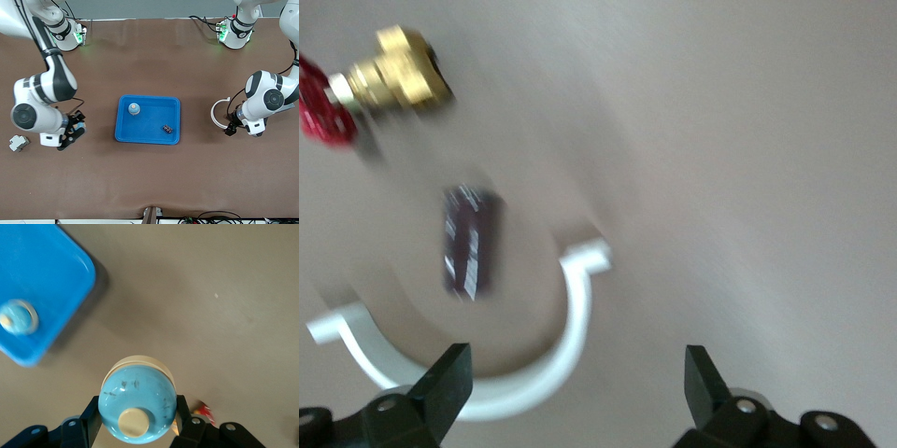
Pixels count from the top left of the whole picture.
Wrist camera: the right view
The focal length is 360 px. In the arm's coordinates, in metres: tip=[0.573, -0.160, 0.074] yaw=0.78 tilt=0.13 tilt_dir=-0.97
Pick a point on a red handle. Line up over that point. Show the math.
Red handle: at (325, 109)
Where the gripper would land: (586, 307)
Gap right in the image: about -0.136 m
Gap up in the image: about 0.119 m
Image right, in the arm's axes = (cos(yaw), sin(yaw)) = (cos(0.78), sin(0.78)) = (0.711, 0.703)
Image up, in the arm's axes = (-sin(yaw), cos(yaw)) = (-0.703, 0.711)
Move = gap right * image right + gap up * image up = -0.136 * (0.711, 0.703) + 0.119 * (-0.703, 0.711) = (-0.180, -0.011) m
New position = tip + move = (0.573, -0.160) + (-0.180, -0.011) = (0.393, -0.171) m
Distance to move = sqrt((-0.180)^2 + (-0.011)^2) = 0.180 m
Already lined up (within 0.02 m)? 0.180 >= 0.02, so no
